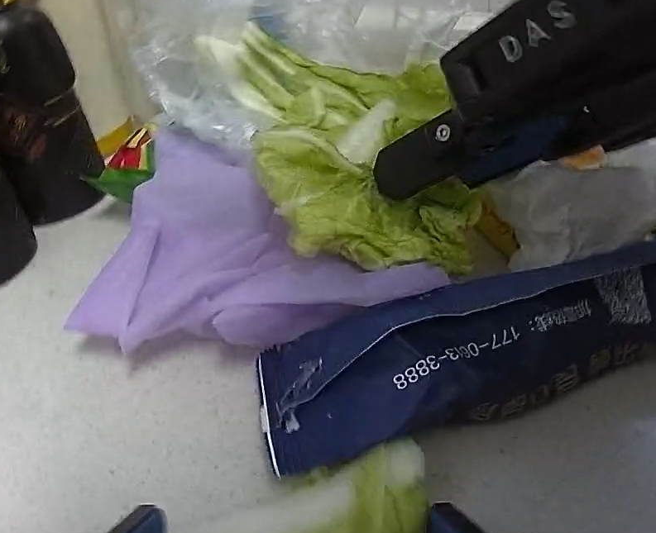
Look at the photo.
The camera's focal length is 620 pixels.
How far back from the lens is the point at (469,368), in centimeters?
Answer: Roughly 16.7 cm
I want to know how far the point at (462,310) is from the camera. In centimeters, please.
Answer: Roughly 16.9 cm
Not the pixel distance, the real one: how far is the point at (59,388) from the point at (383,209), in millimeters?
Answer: Roughly 130 mm
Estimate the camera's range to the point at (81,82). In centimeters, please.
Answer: Roughly 29.1 cm
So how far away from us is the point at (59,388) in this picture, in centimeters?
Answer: Roughly 20.2 cm
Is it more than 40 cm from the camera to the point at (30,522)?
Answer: No
